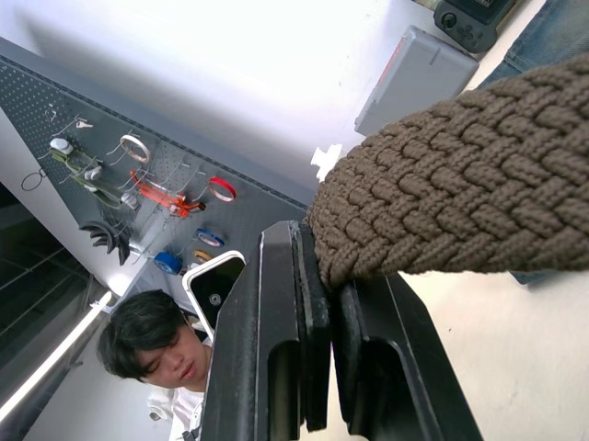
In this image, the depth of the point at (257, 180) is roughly 1017 mm.
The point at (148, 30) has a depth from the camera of 861 mm.
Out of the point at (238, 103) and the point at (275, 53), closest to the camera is the point at (275, 53).
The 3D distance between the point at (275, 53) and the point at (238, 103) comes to 189 mm.
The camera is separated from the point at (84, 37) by 940 mm.
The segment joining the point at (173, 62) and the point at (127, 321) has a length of 651 mm.
